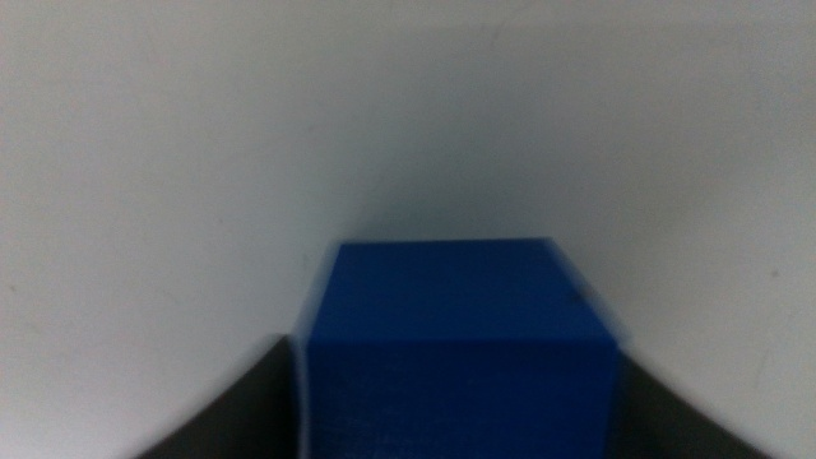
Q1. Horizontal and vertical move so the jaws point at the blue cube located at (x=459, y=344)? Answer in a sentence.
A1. Aligning the claw with the blue cube located at (x=459, y=344) in the gripper's own frame takes 0.3cm to the right and 2.2cm up.

